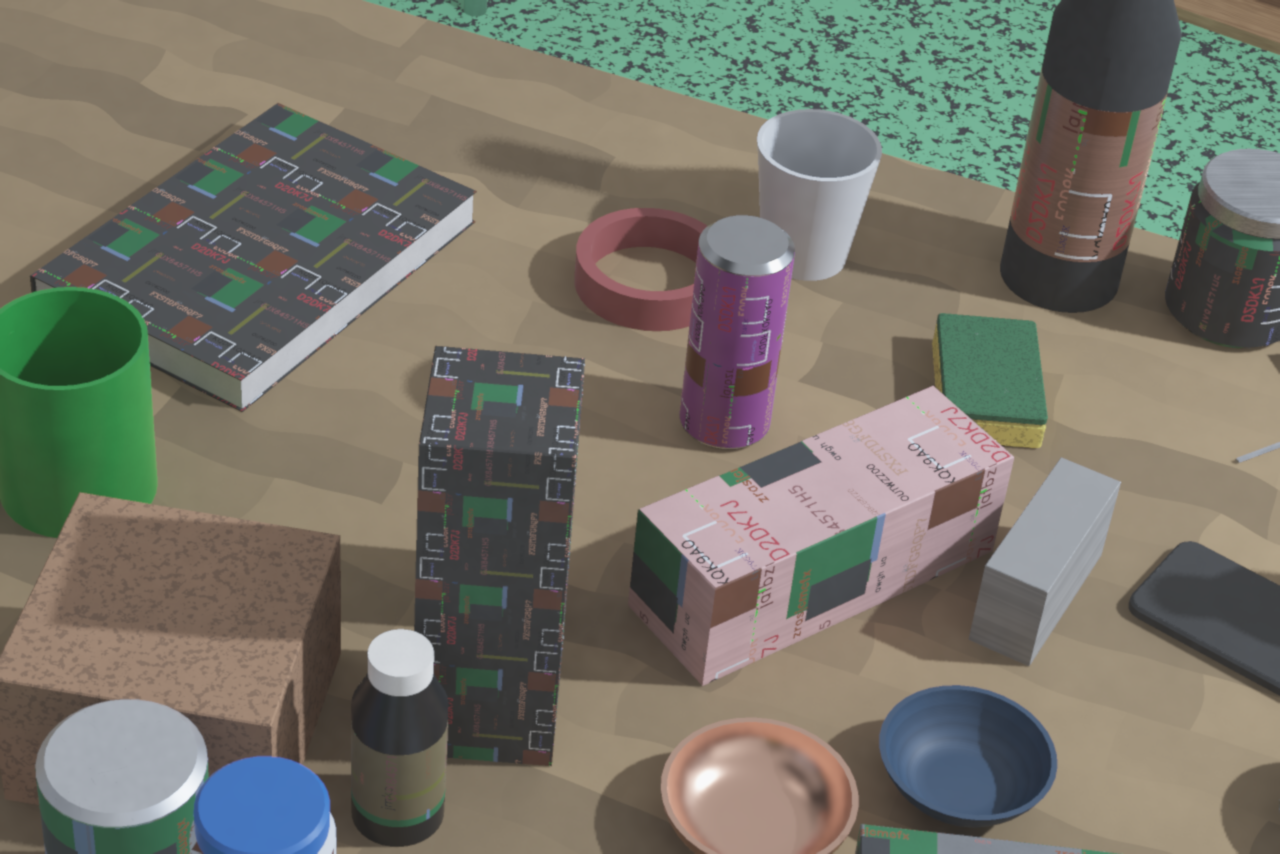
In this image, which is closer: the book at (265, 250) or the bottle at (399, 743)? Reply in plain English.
Looks like the bottle.
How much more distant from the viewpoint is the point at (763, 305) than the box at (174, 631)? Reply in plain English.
Close to 0.19 meters.
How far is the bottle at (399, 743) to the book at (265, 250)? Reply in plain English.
Estimated: 0.45 meters.
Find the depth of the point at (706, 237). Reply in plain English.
About 1.39 meters from the camera.
